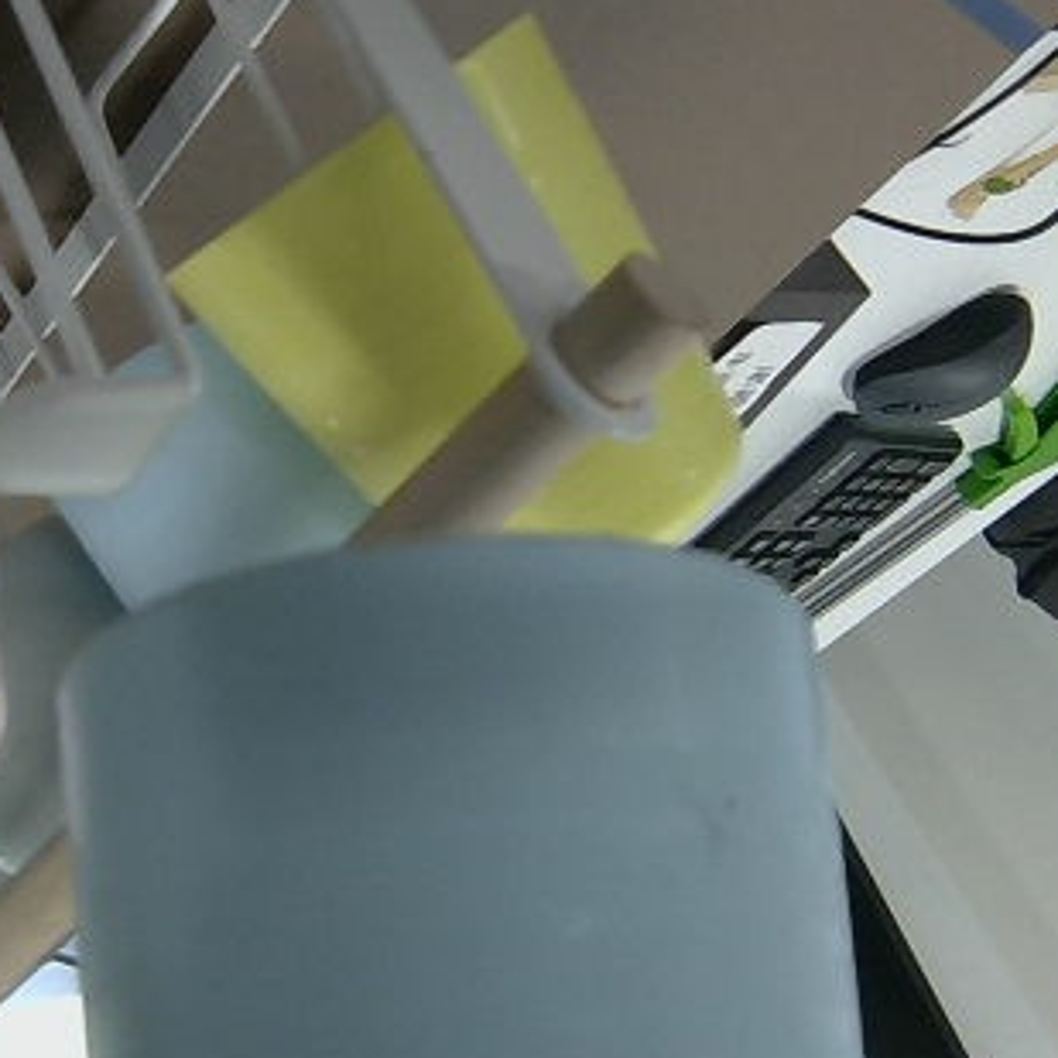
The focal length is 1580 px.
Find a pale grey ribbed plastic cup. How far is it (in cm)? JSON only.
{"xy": [470, 991], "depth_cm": 10.4}
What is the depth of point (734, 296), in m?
0.547
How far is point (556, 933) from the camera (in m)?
0.106
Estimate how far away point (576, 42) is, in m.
0.409
